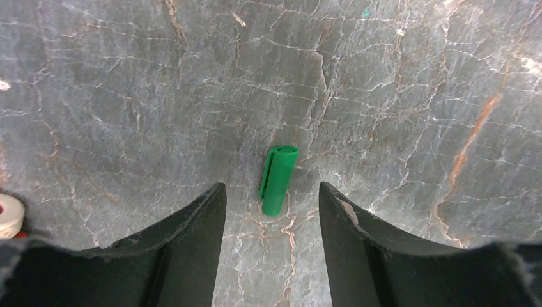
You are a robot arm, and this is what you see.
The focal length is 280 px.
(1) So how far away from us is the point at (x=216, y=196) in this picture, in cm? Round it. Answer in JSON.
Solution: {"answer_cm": 12}
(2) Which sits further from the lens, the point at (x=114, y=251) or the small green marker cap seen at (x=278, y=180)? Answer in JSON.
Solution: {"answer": "small green marker cap seen at (x=278, y=180)"}
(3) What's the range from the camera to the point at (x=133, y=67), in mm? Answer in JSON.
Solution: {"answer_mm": 125}
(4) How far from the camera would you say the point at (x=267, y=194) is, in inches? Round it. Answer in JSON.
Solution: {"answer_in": 6}
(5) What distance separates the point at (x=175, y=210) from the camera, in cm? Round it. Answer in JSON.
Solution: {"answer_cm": 16}
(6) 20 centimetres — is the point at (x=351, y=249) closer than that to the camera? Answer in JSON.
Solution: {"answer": true}
